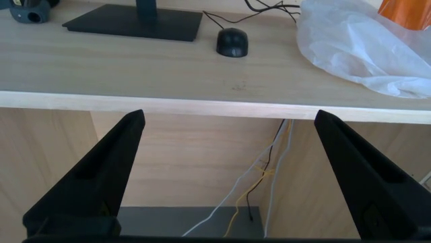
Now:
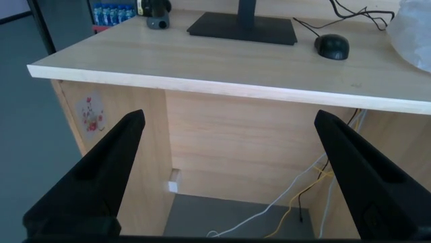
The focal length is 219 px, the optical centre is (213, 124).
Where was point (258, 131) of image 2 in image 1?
[195, 134]
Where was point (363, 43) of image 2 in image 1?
[272, 38]
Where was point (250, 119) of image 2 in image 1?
[184, 122]
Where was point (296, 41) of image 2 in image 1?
[196, 37]
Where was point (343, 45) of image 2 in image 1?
[242, 41]
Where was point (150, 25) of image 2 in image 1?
[17, 18]
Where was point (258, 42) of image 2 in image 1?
[150, 38]
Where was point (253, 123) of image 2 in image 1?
[188, 126]
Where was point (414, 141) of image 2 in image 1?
hidden
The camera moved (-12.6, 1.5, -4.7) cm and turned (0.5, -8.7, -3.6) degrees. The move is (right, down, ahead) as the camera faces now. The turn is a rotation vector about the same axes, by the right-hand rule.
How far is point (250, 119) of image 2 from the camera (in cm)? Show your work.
Match in image 1: (184, 122)
Lens distortion: small
Corrected for the turn = (184, 122) rotated by (-0.5, 8.7, 3.6) degrees = (218, 123)
Disparity in x = 218 - 250 = -32 px
Pixels from centre = 218 - 213 = 5 px
Depth = (focal length * move right - pixels from centre * move ahead) / disparity = (219 * (-12.6) - 5 * (-4.7)) / (-32) = (-2759.4 - (-23.5)) / (-32) = -2735.9 / (-32) = 85.5 cm
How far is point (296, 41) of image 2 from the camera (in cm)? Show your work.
Match in image 1: (196, 37)
Lens distortion: small
Corrected for the turn = (196, 37) rotated by (-0.5, 8.7, 3.6) degrees = (235, 39)
Disparity in x = 235 - 296 = -61 px
Pixels from centre = 235 - 213 = 22 px
Depth = (focal length * move right - pixels from centre * move ahead) / disparity = (219 * (-12.6) - 22 * (-4.7)) / (-61) = (-2759.4 - (-103.4)) / (-61) = -2656 / (-61) = 43.5 cm
